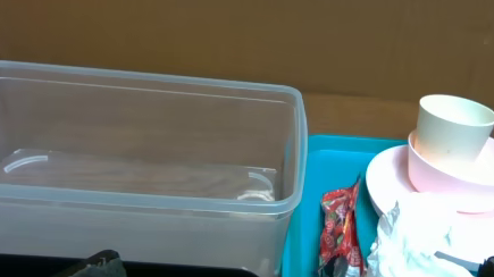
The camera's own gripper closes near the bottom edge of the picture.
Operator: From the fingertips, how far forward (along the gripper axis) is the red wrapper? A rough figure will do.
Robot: Still 13 centimetres.
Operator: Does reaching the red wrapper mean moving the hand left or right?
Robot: Easy: right.
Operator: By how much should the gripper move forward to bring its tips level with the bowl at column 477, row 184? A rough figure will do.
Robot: Roughly 22 centimetres ahead of the tips.
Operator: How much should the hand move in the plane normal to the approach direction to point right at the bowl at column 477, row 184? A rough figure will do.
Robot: Move 16 centimetres right and 12 centimetres down.
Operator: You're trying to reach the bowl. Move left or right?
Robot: Right, that's it.
